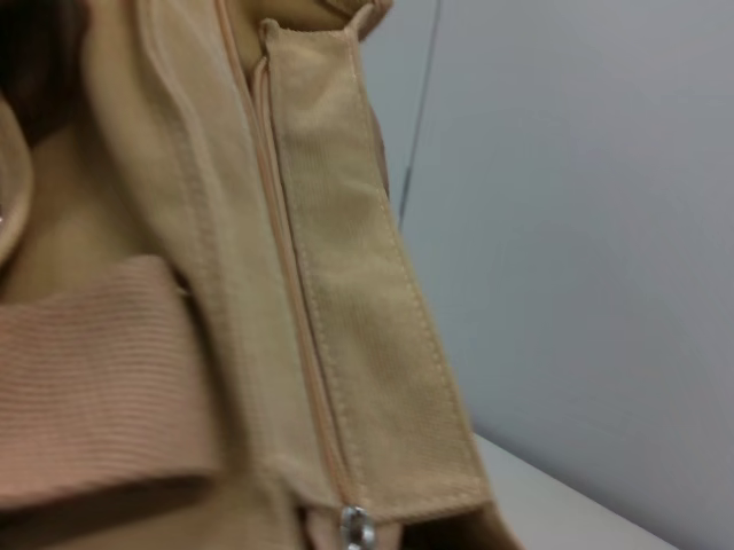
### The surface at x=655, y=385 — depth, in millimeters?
542 mm

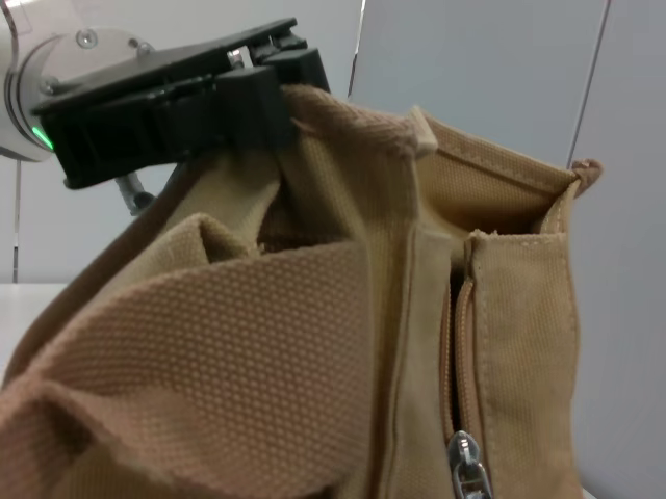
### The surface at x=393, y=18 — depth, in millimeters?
804 mm

